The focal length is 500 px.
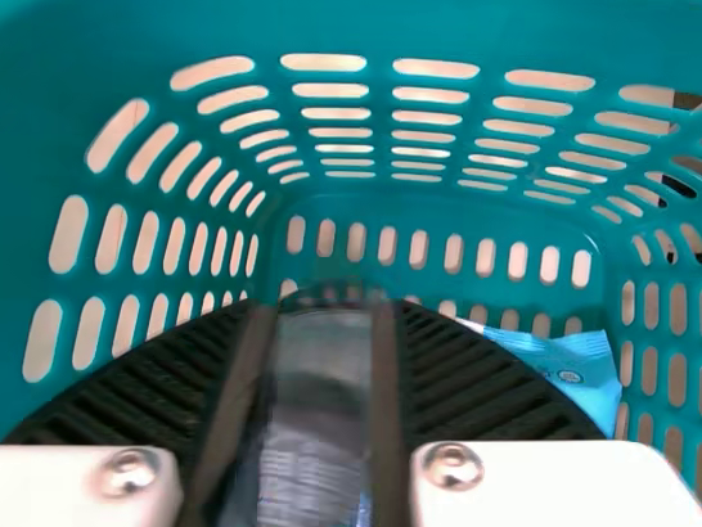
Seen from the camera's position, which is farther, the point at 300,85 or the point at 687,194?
the point at 687,194

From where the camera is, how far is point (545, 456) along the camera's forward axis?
0.227 ft

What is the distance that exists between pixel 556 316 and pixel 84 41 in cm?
25.4

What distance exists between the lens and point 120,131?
15.2 cm

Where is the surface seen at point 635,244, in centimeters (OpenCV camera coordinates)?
(14.3, -0.9, 24.7)

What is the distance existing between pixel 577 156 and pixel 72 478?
198mm

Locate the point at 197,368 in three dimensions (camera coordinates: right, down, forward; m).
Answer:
(-0.030, 0.020, 0.098)

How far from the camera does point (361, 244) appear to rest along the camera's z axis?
0.288 metres

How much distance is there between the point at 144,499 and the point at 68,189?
10.6 centimetres

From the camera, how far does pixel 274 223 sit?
288 millimetres

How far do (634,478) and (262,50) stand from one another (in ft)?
0.448

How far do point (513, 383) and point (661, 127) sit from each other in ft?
0.396

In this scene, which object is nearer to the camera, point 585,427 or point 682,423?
point 585,427

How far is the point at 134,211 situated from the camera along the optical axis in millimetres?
171

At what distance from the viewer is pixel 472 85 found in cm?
15.7

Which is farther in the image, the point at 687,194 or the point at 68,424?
the point at 687,194

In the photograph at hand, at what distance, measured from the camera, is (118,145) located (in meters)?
0.154

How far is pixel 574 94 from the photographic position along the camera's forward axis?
0.153 meters

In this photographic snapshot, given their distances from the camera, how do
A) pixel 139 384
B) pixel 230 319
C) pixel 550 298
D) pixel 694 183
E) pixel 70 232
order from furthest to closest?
pixel 550 298
pixel 694 183
pixel 70 232
pixel 230 319
pixel 139 384

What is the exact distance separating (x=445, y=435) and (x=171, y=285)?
14.7cm

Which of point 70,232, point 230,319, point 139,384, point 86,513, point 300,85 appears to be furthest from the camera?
point 300,85

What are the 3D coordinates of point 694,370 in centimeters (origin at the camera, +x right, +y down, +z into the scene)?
(14.4, 4.5, 20.5)

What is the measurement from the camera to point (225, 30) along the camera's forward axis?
0.135 metres
